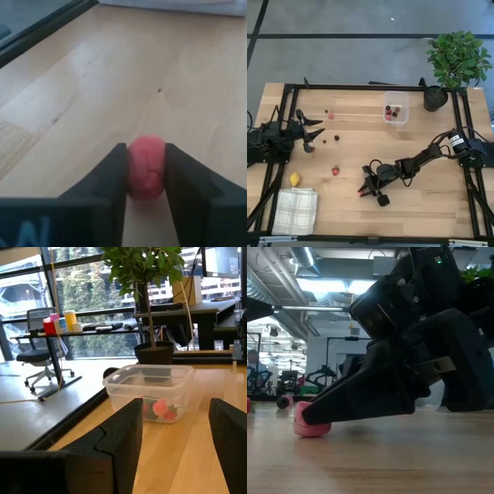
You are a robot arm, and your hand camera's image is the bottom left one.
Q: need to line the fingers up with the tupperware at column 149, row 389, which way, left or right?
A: left
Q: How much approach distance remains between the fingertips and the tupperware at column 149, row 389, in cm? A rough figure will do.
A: approximately 29 centimeters
